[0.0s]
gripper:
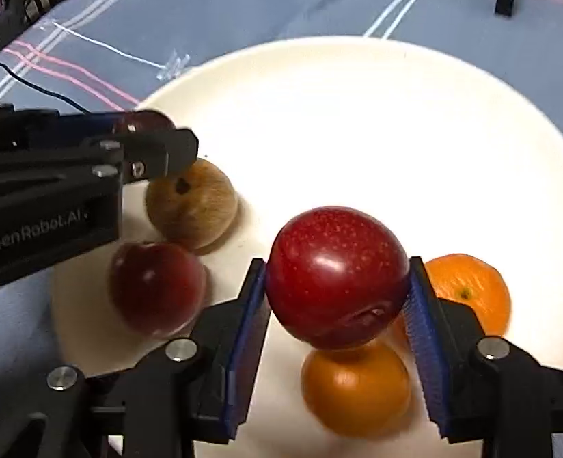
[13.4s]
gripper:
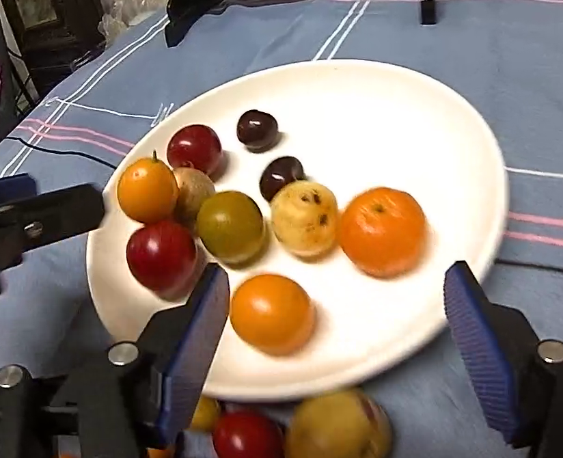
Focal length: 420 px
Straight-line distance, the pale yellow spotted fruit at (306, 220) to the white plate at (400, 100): 13 centimeters.
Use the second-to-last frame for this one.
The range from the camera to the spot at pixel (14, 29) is 145 centimeters.
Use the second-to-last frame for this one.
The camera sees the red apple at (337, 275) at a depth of 10 centimeters.
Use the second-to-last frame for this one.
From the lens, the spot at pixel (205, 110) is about 24 centimeters away.
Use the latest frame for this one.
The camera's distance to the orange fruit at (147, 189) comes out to 22 centimeters.
